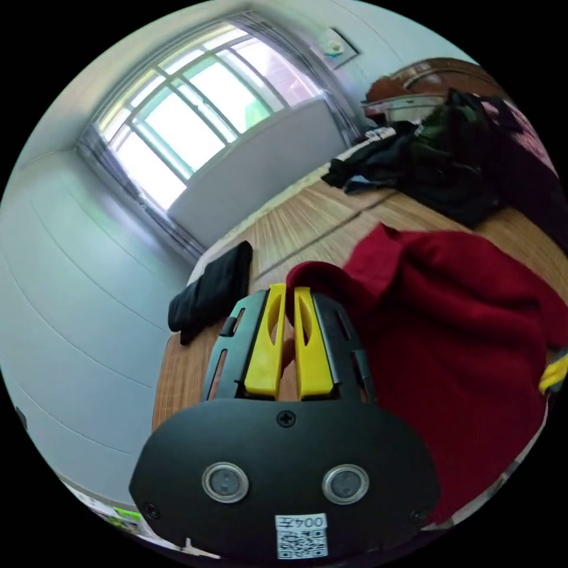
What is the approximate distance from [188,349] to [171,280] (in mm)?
1361

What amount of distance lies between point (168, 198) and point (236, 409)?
2.24m

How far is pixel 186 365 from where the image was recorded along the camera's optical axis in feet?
1.71

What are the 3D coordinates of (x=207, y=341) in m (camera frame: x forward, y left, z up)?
(0.536, 0.276, -0.181)

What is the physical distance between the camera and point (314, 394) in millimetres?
61

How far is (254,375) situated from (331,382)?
1.31 inches

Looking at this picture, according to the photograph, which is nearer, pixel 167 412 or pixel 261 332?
pixel 261 332

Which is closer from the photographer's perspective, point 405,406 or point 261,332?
point 261,332

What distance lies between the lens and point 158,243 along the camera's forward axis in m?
1.58

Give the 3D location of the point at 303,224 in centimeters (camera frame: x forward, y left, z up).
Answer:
(64.2, -6.9, 26.3)

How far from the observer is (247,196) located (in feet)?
5.44

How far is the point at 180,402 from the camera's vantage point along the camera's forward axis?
0.42m

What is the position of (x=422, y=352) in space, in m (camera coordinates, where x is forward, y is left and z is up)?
(0.185, -0.199, -0.092)

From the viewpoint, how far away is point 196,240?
6.037 ft

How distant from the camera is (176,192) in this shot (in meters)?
1.46

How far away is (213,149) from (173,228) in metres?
0.99

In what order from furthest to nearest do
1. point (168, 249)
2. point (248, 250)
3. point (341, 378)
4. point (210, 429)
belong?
point (168, 249) → point (248, 250) → point (341, 378) → point (210, 429)

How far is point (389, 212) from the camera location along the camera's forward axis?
41.4 centimetres

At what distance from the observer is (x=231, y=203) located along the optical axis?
5.473 feet

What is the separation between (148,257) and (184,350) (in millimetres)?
1419

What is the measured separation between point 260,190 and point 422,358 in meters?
1.94

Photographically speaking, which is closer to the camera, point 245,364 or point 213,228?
point 245,364

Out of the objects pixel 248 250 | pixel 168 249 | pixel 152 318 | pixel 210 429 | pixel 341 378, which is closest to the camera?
pixel 210 429
